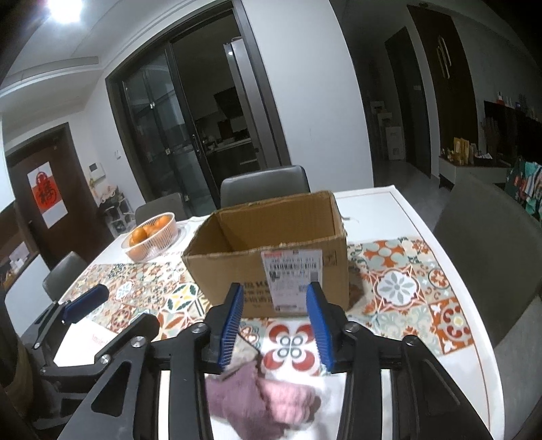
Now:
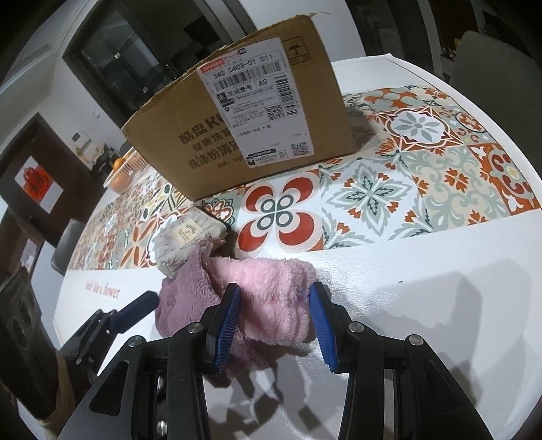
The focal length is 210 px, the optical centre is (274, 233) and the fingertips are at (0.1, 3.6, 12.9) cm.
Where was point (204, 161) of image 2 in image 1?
[244, 300]
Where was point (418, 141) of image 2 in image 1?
[392, 303]
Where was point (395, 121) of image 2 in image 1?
[381, 282]
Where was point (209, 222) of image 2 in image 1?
[243, 345]
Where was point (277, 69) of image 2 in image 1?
[314, 267]
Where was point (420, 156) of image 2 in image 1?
[390, 317]
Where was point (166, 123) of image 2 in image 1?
[225, 274]
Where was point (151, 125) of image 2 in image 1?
[212, 270]
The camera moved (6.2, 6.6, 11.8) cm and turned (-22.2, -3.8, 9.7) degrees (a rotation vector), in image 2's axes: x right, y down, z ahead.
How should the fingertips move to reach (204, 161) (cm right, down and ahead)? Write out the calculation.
Match in image 1: (244, 300)
Lens distortion: too large to triangulate
Depth by eye ≈ 21.9 cm
Right of the camera ≈ -8.0 cm
Down from the camera ≈ -8.1 cm
Offset = (right, down, depth) - fingertips = (-8.0, -8.1, 21.9) - (0.1, 3.6, 12.9) = (-8.1, -11.7, 9.0) cm
Between the fingers? no
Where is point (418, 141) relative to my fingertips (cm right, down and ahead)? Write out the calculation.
Match in image 1: (392, 303)
Lens distortion: too large to triangulate
Depth by eye ≈ 17.3 cm
Right of the camera ≈ 15.8 cm
Down from the camera ≈ -10.1 cm
Offset = (right, down, depth) - fingertips = (15.8, -10.1, 17.3) - (0.1, 3.6, 12.9) = (15.7, -13.7, 4.4) cm
Between the fingers? no
